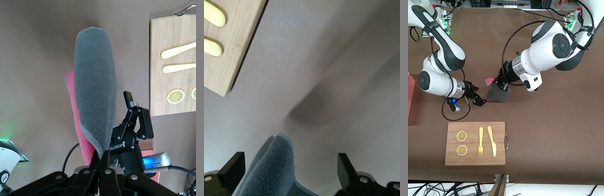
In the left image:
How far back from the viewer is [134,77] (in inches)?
18.79

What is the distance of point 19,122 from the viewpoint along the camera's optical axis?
64.0 centimetres

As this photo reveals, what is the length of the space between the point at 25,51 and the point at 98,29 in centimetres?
32.3

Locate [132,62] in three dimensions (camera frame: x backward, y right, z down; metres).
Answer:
(-0.446, 0.098, -0.101)

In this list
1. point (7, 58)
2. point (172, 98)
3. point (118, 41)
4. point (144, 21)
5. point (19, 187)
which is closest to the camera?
point (144, 21)

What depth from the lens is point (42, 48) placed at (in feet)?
1.434

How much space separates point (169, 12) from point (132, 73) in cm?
18.0

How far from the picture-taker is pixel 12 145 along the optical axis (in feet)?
2.426

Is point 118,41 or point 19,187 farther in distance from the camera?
point 19,187

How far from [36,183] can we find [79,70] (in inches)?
4.48

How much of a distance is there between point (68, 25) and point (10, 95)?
0.319 m

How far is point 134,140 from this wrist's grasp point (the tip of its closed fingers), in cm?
17.5

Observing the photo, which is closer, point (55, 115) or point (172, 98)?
point (172, 98)

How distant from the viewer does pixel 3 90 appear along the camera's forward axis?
0.541 meters

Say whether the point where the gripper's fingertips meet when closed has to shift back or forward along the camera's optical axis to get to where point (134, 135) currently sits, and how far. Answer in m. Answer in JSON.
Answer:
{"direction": "forward", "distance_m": 0.163}

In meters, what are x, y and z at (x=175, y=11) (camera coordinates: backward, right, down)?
(-0.356, 0.181, -0.202)

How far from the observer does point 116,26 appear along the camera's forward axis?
388 mm

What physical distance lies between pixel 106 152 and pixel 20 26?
0.395 meters

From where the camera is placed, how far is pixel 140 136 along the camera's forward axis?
318 mm

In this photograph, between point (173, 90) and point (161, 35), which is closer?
point (161, 35)

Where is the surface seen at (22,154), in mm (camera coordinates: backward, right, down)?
(-801, -366, 278)

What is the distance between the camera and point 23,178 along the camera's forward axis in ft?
3.220

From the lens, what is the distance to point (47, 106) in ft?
1.893

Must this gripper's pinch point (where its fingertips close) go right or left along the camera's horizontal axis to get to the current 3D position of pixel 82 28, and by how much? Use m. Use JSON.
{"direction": "left", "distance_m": 0.041}

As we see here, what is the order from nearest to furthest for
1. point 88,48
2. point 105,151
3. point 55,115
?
point 105,151, point 88,48, point 55,115

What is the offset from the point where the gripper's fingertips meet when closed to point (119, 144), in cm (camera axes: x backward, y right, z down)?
(-16.9, 4.2, 3.4)
